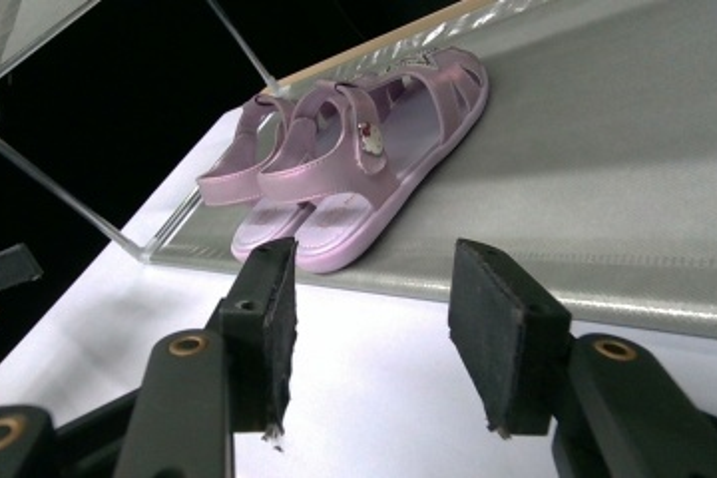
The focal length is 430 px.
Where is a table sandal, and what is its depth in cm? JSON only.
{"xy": [411, 110], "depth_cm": 28.2}
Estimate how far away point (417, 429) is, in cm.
15.1
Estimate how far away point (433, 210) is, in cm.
22.1
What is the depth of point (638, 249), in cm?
14.4
